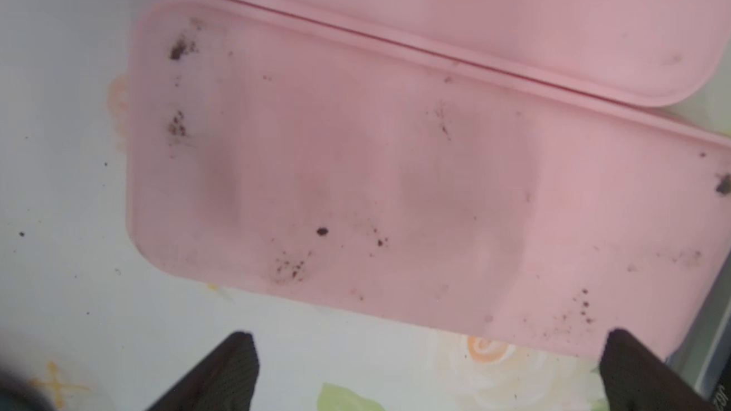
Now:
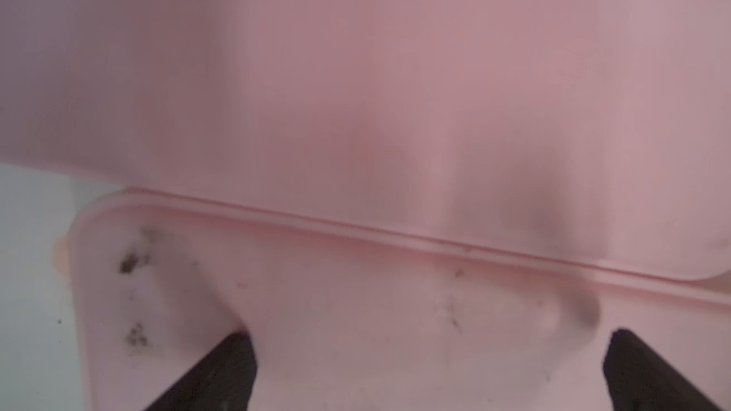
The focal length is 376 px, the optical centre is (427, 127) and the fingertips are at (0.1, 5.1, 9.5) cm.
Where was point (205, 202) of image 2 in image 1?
[240, 0]
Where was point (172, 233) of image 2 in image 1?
[213, 24]
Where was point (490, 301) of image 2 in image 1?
[475, 112]
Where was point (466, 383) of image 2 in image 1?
[455, 197]
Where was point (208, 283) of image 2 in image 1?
[237, 73]
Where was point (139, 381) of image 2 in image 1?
[175, 174]
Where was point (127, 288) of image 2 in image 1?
[174, 75]
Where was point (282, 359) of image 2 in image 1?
[294, 155]
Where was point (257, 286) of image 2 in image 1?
[279, 79]
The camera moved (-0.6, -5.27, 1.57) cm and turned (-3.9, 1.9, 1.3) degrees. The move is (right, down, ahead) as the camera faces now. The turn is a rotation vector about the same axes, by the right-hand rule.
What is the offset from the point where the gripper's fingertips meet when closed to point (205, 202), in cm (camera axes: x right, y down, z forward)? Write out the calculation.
In image 1: (240, 0)
Lens distortion: small
Without the rotation = (240, 0) rotated by (3.9, -1.9, -1.3) degrees = (216, -27)
Shift in y = -27 - 202 = -229 px
Pixels from centre = -27 - 127 = -154 px
Depth = (focal length × move down - pixels from centre × move ahead) / shift = (376 × (-5.27) - (-154) × 1.57) / (-229) = (-1981.52 - (-241.78)) / (-229) = -1739.74 / (-229) = 7.6 cm
Right of the camera = (x - centre x) × depth / focal length = (205 - 427) × 7.6 / 376 = -4.5 cm
Down from the camera = (y - centre y) × depth / focal length = (202 - 127) × 7.6 / 376 = 1.5 cm
From the fingertips = (right, down, depth) - fingertips = (-4.5, 1.5, 7.6) - (0.1, 5.1, 9.5) = (-4.6, -3.6, -1.9) cm
Between the fingers? no
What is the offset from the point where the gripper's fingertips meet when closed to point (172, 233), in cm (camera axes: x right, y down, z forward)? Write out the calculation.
In image 1: (213, 24)
Lens distortion: small
Without the rotation = (213, 24) rotated by (3.9, -1.9, -1.3) degrees = (189, -1)
Shift in y = -1 - 233 = -234 px
Pixels from centre = -1 - 127 = -128 px
Depth = (focal length × move down - pixels from centre × move ahead) / shift = (376 × (-5.27) - (-128) × 1.57) / (-234) = (-1981.52 - (-200.96)) / (-234) = -1780.56 / (-234) = 7.6 cm
Right of the camera ≈ -5.2 cm
Down from the camera ≈ 2.0 cm
From the fingertips = (right, down, depth) - fingertips = (-5.2, 2.0, 7.6) - (0.1, 5.1, 9.5) = (-5.3, -3.1, -1.9) cm
Between the fingers? no
